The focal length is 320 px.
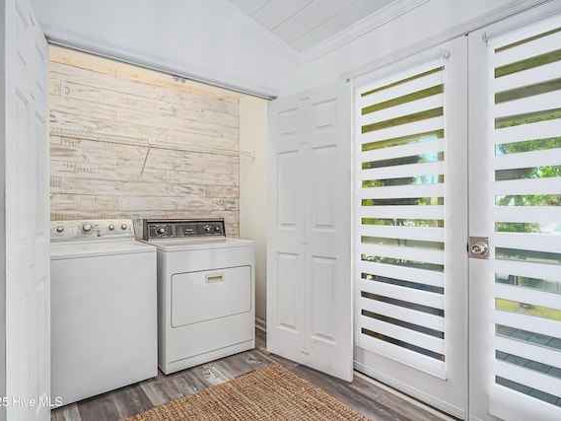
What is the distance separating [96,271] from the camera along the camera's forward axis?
212 centimetres

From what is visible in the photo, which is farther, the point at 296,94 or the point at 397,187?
the point at 296,94

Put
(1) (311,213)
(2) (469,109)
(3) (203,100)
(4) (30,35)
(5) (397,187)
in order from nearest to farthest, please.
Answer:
(4) (30,35), (2) (469,109), (5) (397,187), (1) (311,213), (3) (203,100)

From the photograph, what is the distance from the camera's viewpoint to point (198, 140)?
11.3 ft

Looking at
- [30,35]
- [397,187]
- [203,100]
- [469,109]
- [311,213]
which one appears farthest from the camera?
[203,100]

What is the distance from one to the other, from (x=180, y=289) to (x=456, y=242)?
1906 mm

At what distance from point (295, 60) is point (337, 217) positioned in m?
1.46

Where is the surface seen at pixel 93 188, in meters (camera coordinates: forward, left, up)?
(2.83, 1.60, 0.19)

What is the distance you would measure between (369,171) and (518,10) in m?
1.14

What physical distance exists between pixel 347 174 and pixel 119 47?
1.64 m

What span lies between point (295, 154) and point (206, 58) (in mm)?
945

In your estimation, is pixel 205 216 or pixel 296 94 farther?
pixel 205 216

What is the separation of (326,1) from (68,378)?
294 centimetres

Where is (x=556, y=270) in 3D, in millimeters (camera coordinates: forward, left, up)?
(1465, -1271, -277)

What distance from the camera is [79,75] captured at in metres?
2.76

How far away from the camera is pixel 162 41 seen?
215 cm

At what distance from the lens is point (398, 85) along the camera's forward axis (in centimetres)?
214

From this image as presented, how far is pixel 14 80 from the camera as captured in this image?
46.4 inches

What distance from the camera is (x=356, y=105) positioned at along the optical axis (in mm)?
2394

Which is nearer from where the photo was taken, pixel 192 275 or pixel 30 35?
pixel 30 35

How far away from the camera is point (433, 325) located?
1.94 meters

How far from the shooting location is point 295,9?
2336mm

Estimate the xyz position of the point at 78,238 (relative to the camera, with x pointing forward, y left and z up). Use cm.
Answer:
(255, 156, -21)
